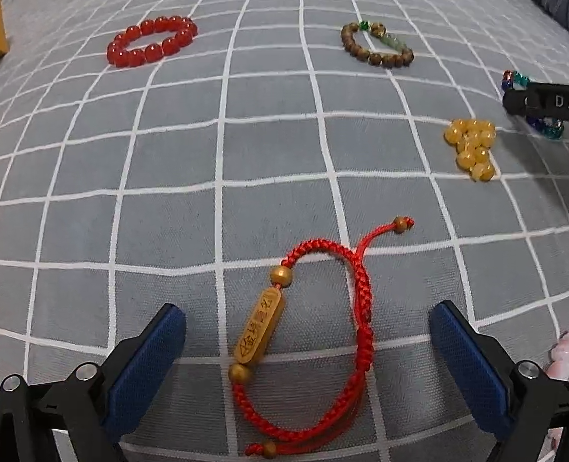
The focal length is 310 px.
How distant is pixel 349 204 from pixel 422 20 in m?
0.231

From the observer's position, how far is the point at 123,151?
0.469 feet

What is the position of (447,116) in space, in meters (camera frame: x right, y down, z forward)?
(0.095, -0.068, 0.156)

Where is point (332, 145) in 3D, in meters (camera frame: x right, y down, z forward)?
(0.022, -0.040, 0.142)

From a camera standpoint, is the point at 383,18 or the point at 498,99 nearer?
the point at 498,99

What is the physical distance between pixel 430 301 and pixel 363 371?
3.9 cm

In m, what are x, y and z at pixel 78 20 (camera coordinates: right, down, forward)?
(-0.256, -0.249, 0.248)

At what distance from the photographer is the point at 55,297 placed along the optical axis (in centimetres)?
11.0

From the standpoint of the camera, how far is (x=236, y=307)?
110 millimetres

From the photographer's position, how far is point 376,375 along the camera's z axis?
9.6 centimetres

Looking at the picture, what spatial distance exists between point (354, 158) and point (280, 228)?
0.162 ft

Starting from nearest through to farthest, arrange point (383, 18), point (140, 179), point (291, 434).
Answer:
point (291, 434)
point (140, 179)
point (383, 18)

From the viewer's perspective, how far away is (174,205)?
5.10 inches

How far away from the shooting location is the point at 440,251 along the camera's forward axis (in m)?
0.119

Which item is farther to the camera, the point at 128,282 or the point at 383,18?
the point at 383,18

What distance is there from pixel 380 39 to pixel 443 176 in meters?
0.132

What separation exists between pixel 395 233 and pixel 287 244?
0.146 ft

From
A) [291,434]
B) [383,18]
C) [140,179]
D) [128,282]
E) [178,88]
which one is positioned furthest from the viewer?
[383,18]

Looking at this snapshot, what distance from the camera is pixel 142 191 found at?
13.3 cm

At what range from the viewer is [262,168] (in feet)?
0.448

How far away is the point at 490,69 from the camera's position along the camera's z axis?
0.189 m

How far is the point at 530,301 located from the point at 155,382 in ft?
0.511

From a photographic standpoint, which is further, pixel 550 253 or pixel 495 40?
pixel 495 40
